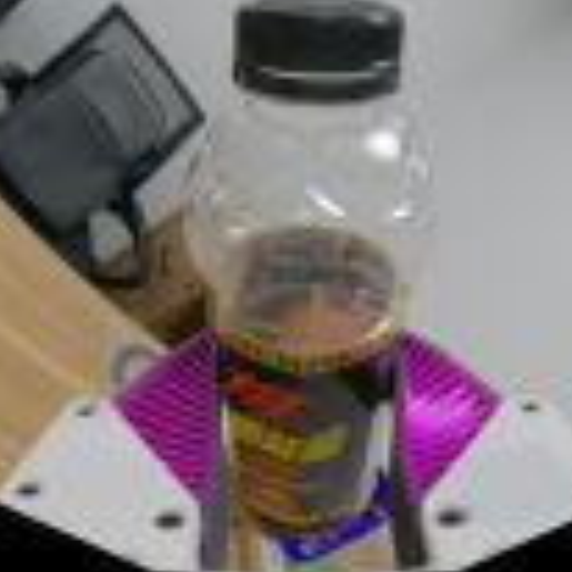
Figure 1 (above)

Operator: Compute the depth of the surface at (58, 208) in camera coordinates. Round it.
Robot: 108cm.
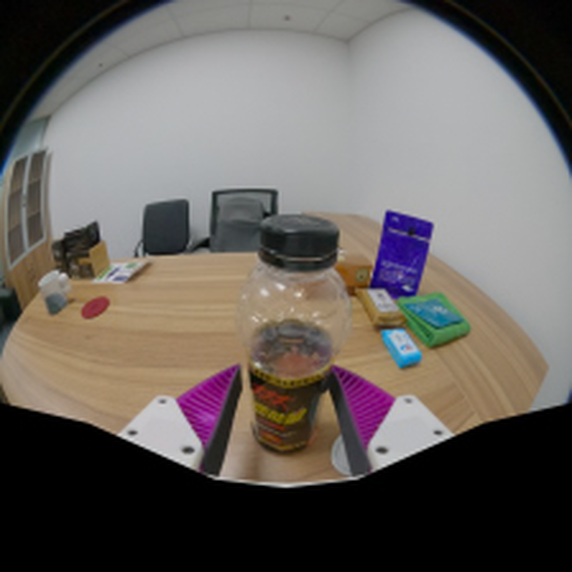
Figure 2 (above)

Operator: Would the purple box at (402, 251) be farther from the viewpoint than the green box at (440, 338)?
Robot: Yes.
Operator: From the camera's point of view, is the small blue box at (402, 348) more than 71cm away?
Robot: No.
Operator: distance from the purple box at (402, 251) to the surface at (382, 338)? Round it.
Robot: 22cm.
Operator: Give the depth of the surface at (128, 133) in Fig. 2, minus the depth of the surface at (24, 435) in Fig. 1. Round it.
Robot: 77cm.
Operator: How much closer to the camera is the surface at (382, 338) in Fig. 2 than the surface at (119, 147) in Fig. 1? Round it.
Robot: 73cm.
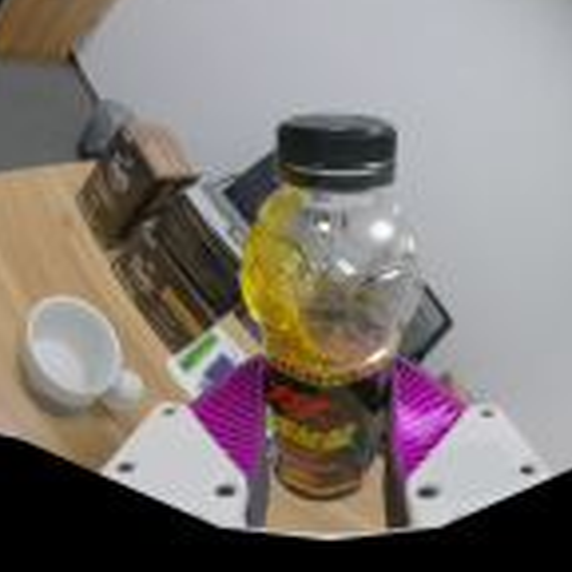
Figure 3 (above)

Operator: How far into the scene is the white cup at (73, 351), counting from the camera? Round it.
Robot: 30cm.
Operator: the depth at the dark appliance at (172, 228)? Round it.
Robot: 37cm.
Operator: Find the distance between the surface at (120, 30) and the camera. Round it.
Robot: 154cm.
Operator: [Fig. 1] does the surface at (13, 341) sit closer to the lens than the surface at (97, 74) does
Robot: Yes.
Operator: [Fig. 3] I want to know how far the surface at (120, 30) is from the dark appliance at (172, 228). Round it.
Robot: 211cm.
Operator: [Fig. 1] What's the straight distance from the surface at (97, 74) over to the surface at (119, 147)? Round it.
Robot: 18cm.
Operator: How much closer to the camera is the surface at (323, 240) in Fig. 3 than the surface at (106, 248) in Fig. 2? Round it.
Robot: 46cm.
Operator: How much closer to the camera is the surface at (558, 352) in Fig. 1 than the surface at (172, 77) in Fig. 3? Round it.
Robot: 52cm.
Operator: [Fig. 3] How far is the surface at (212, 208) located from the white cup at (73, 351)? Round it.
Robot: 22cm.
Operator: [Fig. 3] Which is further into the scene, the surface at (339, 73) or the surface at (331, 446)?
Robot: The surface at (339, 73).
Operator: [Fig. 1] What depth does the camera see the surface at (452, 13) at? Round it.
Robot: 158cm.
